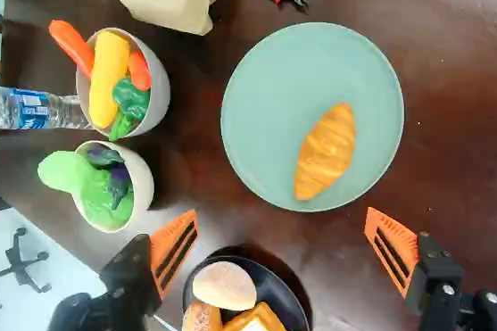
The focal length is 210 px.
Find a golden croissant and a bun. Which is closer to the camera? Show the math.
Golden croissant: pixel (326, 152), depth ≈ 26.8 cm
Bun: pixel (224, 285), depth ≈ 33.6 cm
Comparison: 26.8 < 33.6
Answer: golden croissant
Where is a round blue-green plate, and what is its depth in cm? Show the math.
Location: (269, 97)
Endpoints: (312, 22), (312, 211)
Size in the image = 211 - 22 = 189 px
Real size ≈ 25.8 cm
Distance from the camera = focal length × real size / size in the image = 210 × 25.8 / 189 = 28.7 cm
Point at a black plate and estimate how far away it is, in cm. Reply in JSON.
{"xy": [300, 314], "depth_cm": 35.5}
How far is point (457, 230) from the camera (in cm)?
27.7
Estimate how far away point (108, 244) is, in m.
0.48
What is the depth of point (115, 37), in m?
0.32
